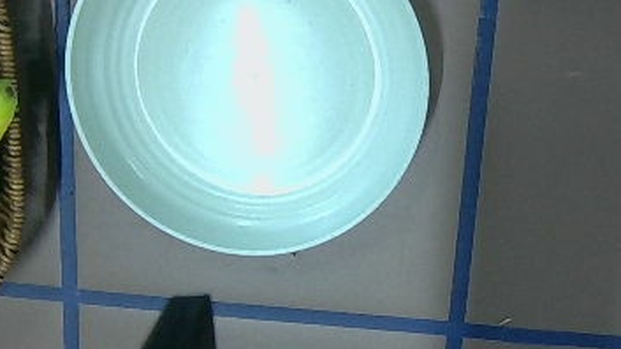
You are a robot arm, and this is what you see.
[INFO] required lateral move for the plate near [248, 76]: left
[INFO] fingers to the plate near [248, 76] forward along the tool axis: 12 inches
